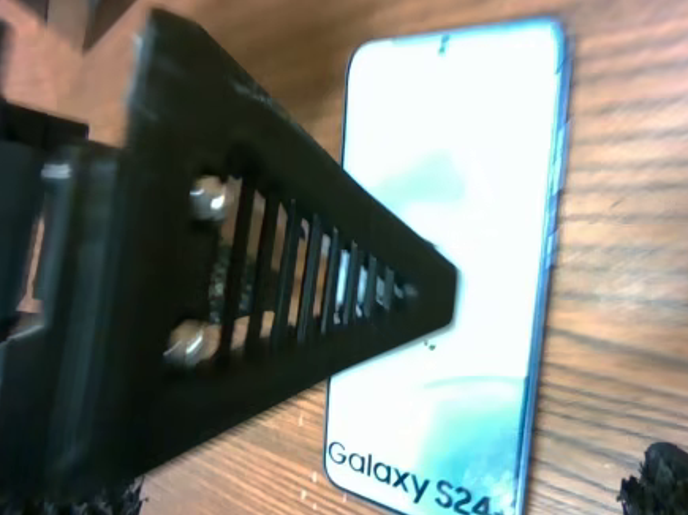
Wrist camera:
Along its own axes, the gripper should go toward the phone seen at x=456, y=92 by 2 cm right and 6 cm up.
